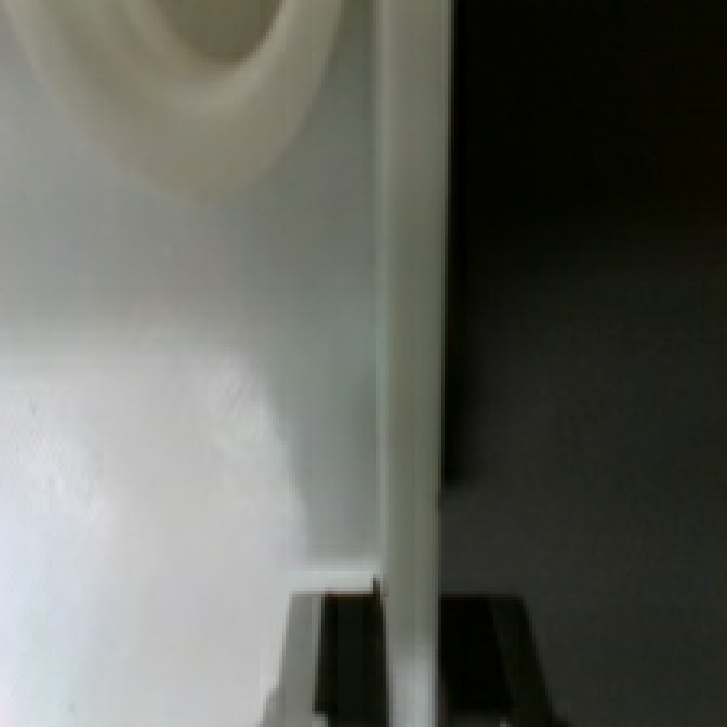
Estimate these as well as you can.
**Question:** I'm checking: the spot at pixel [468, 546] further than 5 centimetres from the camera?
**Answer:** yes

